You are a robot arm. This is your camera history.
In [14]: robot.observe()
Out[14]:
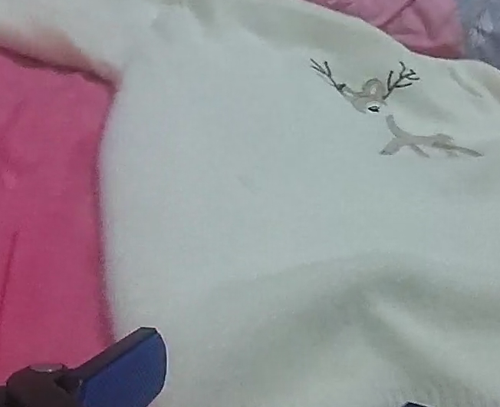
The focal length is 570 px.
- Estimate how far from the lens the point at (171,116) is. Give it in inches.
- Its depth is about 13.9 inches.
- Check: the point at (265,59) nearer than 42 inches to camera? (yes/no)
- yes
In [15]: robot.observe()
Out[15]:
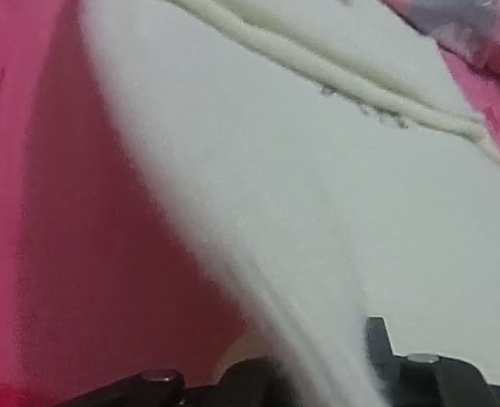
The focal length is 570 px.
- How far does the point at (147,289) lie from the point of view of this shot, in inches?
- Somewhere near 8.6 inches.
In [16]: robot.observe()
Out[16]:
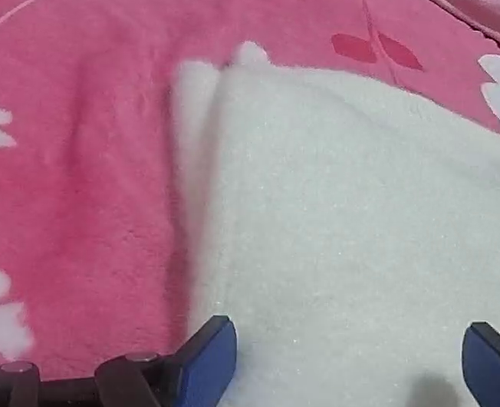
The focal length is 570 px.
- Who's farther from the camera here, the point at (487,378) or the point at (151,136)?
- The point at (151,136) is deeper.
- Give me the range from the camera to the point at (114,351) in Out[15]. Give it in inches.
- It's roughly 7.6 inches from the lens.
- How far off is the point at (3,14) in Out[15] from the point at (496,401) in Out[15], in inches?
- I'd say 11.1 inches.
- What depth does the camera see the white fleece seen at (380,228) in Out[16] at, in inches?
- 8.4 inches from the camera.
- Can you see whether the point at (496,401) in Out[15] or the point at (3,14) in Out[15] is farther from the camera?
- The point at (3,14) in Out[15] is further away.
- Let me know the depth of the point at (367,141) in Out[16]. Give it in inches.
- It's 9.9 inches away.
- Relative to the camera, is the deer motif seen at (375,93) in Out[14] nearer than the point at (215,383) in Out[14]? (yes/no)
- no
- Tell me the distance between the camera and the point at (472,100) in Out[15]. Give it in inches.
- It's 27.6 inches away.
